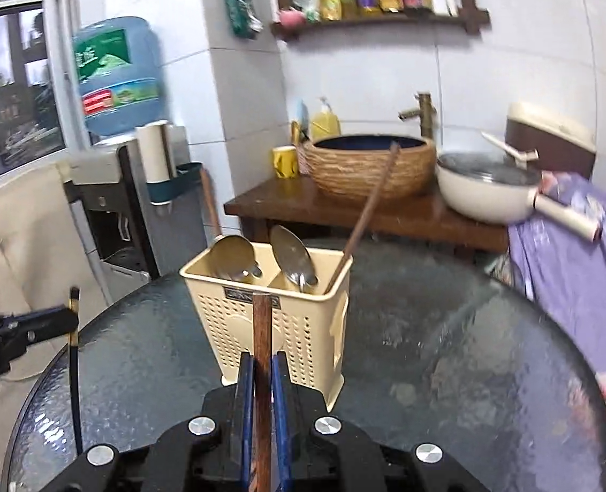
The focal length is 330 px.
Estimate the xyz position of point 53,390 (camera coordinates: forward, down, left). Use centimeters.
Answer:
(32.9, 19.8, 34.5)

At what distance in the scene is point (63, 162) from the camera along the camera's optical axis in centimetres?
90.0

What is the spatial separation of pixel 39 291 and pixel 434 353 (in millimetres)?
1172

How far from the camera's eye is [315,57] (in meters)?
1.099

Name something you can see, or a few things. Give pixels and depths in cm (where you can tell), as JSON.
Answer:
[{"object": "round glass table", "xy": [475, 359]}, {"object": "brown wooden chopstick", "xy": [263, 412], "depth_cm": 11.1}]

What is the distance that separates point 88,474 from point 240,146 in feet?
3.483

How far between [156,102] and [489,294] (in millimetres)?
1034

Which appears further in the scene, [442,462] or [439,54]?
[439,54]

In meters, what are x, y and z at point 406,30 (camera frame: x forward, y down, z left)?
(0.914, -0.739, -0.376)

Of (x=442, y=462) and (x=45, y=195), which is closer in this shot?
(x=442, y=462)

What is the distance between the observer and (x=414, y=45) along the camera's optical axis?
36.59 inches

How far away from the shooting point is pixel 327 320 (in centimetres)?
24.8

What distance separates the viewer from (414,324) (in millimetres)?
429

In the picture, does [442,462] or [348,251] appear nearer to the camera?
[442,462]

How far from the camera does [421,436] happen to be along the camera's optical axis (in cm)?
27.2

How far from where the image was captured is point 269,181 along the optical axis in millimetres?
1158

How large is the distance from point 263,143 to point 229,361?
941 mm

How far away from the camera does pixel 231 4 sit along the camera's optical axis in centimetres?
83.0
